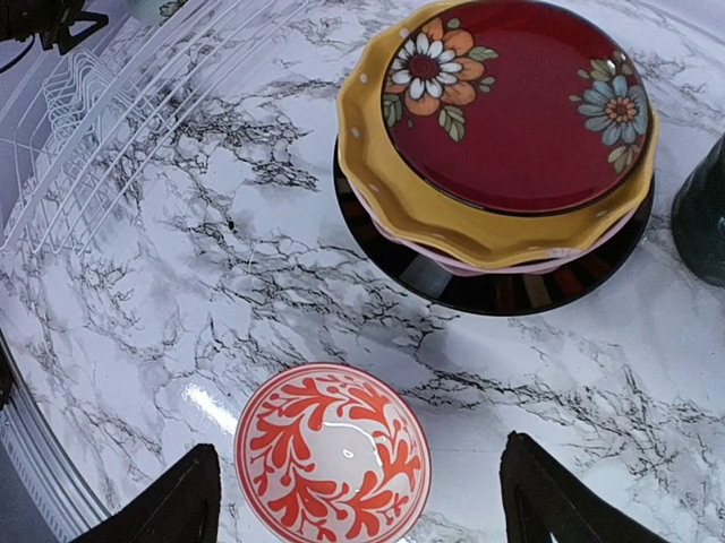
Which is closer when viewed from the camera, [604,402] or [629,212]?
[629,212]

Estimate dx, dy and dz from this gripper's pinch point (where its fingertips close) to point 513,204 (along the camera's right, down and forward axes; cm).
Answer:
(7.7, -8.3, 8.8)

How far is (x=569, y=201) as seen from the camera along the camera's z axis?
0.560 ft

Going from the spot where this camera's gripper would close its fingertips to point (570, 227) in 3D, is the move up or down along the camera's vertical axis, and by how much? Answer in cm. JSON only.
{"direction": "up", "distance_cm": 7.2}

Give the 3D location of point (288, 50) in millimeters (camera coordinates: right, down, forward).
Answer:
(-66, -222, 351)

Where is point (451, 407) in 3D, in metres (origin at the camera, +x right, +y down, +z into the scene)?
(0.062, 0.089, 0.232)

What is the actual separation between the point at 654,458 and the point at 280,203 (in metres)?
0.334

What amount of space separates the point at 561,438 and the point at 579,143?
177mm

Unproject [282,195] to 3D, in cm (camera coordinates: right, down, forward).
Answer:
(-5.7, -5.9, 30.7)

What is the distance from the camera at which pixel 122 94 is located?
1.432 feet

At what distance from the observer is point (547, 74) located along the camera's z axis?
19.7cm

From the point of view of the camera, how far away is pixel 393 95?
0.218 m

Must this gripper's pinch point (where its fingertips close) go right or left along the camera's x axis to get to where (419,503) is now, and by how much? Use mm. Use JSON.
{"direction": "right", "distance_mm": 31}

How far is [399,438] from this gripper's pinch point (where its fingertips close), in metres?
0.134

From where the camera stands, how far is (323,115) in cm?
31.5

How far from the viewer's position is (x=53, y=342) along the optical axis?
369 mm

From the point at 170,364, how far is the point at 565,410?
12.03 inches

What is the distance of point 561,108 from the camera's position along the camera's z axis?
19.1 centimetres

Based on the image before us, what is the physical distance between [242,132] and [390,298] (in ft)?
0.685

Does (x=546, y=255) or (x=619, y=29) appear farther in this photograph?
(x=619, y=29)

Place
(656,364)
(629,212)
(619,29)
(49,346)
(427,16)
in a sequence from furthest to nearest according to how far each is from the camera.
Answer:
(49,346) > (619,29) > (427,16) > (656,364) > (629,212)

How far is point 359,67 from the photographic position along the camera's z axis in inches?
9.24

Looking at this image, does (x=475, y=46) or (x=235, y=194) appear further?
(x=235, y=194)

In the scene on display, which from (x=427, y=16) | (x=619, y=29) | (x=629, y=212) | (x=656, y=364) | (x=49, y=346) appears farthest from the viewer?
(x=49, y=346)

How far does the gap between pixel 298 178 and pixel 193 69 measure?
235 mm

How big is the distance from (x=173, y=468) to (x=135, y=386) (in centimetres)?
29.2

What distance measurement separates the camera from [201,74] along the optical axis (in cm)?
38.7
